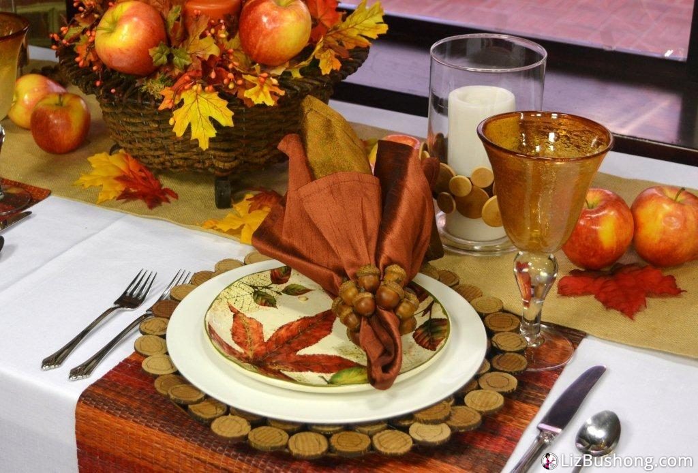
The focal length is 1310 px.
- the white pillar candle near x=468, y=122 width: 65 mm
- distance camera to the round wood disc placemat near x=365, y=433: 1009 mm
- the amber drinking glass near x=542, y=204 range from camera: 1076 mm
- farther from lens, the wicker basket near x=228, y=142 or the white dinner plate near x=317, y=403: the wicker basket
- true length of the amber drinking glass near x=542, y=204: 218 mm
- deeper of the silver dinner fork near x=114, y=342 and the white pillar candle near x=468, y=122: the white pillar candle
